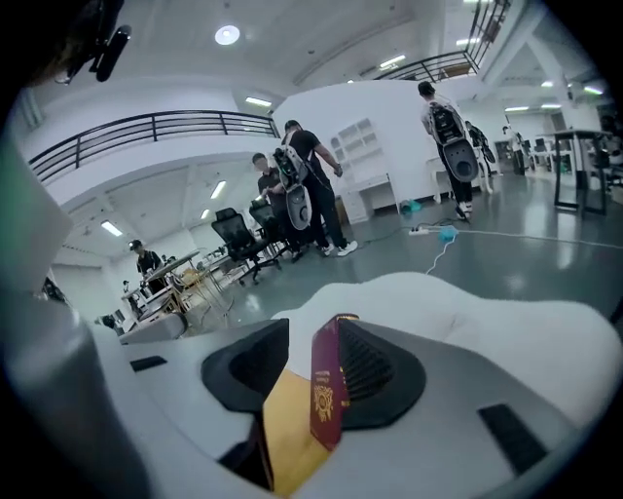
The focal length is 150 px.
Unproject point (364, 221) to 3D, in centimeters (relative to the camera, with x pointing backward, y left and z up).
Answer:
(-269.8, -98.8, 49.8)

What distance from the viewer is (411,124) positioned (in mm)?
1883

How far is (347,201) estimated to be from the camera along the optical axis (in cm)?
280.1

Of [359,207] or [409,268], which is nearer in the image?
[409,268]

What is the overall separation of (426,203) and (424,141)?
114.5 cm

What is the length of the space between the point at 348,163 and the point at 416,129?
1478mm

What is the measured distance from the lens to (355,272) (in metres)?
1.20

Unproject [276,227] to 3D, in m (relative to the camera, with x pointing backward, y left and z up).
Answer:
(-2.384, 0.599, 0.335)

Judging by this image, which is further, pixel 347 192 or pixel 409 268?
pixel 347 192

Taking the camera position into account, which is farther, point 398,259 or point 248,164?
point 248,164

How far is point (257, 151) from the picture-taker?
2886 mm

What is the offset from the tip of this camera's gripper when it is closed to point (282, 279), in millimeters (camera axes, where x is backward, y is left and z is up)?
(-1553, 343, -313)

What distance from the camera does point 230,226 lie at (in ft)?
6.61

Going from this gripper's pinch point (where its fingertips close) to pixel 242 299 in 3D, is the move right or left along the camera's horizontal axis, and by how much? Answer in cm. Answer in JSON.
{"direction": "left", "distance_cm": 78.7}

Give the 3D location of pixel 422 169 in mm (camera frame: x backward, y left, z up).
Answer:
(-2158, -2047, 1464)

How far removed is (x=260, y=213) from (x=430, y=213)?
8.853ft

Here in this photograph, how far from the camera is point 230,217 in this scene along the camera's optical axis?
205.0 cm

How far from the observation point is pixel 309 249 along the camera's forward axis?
2415 mm

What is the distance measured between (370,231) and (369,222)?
0.53 metres

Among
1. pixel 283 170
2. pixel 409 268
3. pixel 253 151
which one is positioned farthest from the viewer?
pixel 253 151

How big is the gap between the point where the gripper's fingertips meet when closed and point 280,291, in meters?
1.36

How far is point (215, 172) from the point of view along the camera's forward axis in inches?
125.07

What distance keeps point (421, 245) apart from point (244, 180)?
202.39 inches

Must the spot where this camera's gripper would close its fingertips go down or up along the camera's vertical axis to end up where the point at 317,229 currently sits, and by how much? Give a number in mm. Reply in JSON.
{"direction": "up", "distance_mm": 266}

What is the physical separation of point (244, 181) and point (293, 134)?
4030 mm

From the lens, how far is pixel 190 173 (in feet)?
8.53

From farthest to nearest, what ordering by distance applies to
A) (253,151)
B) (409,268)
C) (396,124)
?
(253,151)
(396,124)
(409,268)
